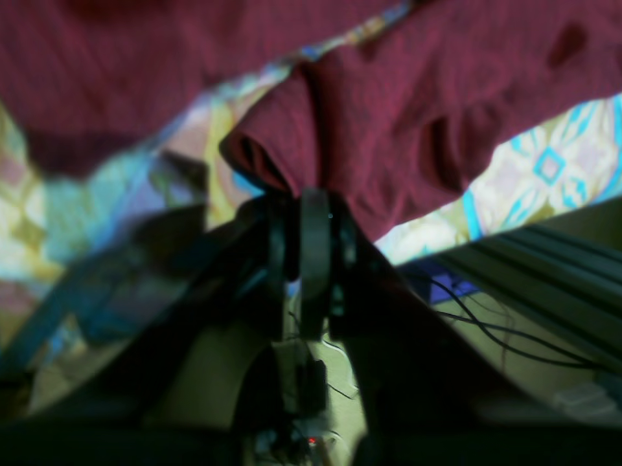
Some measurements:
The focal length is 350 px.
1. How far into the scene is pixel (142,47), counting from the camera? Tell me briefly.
About 0.088m from the camera.
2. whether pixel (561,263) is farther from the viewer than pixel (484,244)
no
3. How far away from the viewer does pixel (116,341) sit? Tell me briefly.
0.110m, roughly.
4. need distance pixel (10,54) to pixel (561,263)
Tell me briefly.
The distance is about 0.331m.
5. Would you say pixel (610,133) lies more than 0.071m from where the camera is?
yes
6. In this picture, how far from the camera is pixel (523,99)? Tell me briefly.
About 0.132m from the camera.
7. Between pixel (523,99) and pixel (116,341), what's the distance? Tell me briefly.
Just about 0.166m.
